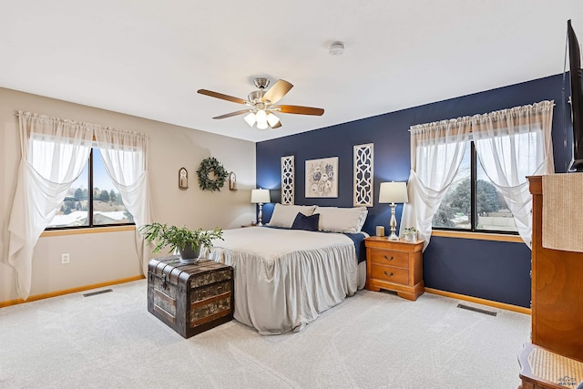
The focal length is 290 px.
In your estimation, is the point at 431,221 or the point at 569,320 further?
the point at 431,221

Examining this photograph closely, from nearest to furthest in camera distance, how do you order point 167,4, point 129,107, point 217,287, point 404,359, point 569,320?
1. point 569,320
2. point 167,4
3. point 404,359
4. point 217,287
5. point 129,107

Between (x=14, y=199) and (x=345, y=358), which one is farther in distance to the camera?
(x=14, y=199)

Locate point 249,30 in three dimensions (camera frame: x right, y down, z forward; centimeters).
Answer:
(-32, -122, 212)

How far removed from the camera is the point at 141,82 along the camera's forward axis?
3.06 meters

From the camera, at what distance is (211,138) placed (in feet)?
17.4

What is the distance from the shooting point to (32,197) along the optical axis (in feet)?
11.1

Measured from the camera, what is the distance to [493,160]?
324 cm

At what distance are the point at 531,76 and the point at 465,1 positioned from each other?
1.78 metres

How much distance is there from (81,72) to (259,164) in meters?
3.62

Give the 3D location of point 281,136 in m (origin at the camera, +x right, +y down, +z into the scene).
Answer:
(-0.19, -1.15, 5.64)

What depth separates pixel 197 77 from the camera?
2.93 meters

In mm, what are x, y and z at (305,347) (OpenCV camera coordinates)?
(117, 1269, 2363)

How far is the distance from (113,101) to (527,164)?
4.91m

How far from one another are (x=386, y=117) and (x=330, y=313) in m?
2.85

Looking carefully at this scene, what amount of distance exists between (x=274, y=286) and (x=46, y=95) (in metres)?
3.60

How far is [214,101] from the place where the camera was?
3648mm

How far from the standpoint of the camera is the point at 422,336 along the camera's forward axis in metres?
2.54

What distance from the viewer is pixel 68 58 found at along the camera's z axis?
8.39 feet

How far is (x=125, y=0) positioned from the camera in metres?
1.81

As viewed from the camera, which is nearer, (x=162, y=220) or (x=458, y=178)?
(x=458, y=178)

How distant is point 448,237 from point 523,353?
2721 mm

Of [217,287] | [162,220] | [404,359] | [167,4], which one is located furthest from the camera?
[162,220]
